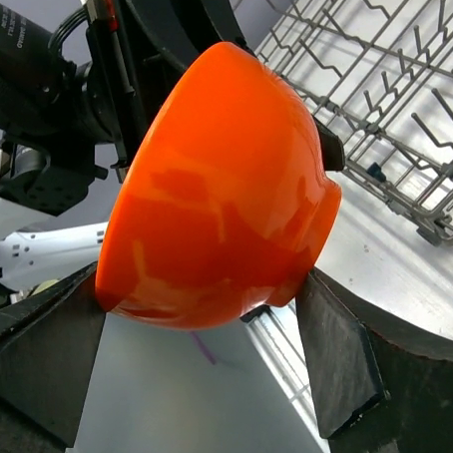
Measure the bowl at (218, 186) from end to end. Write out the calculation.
Actual size ≈ 8.7 cm
Opposite edges: (169, 327), (285, 82)
Apparent size = √((285 − 169)² + (327 − 82)²) = 271 px
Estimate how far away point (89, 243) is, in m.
0.460
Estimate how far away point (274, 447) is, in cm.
45.6
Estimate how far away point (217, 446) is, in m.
0.502
